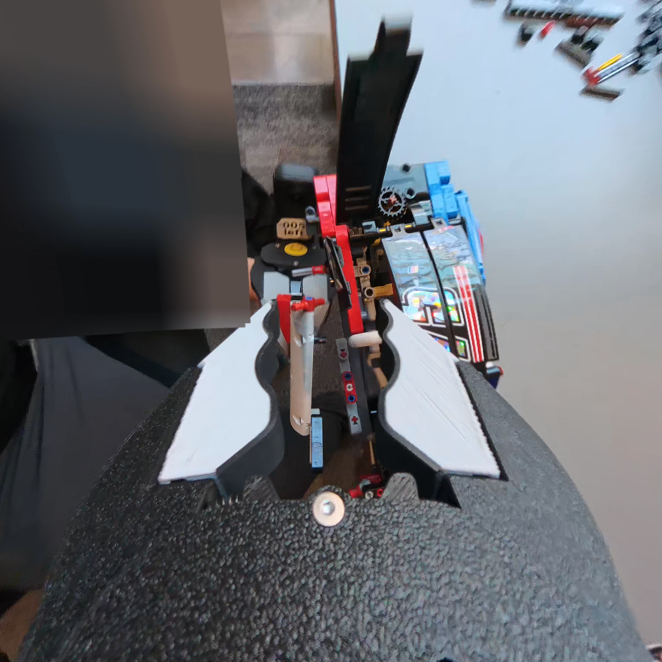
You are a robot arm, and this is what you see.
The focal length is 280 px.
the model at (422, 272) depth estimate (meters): 0.158
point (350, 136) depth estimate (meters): 0.113
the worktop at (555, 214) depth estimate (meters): 0.237
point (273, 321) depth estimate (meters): 0.120
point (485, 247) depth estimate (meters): 0.232
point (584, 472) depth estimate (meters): 0.226
